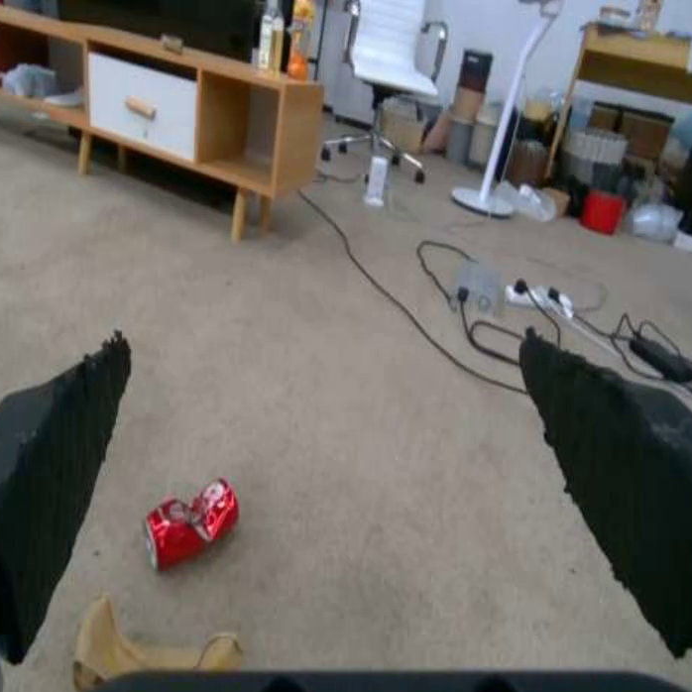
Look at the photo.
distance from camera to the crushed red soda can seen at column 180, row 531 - 61.2 cm.
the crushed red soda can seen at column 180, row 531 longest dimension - 12.5 cm.
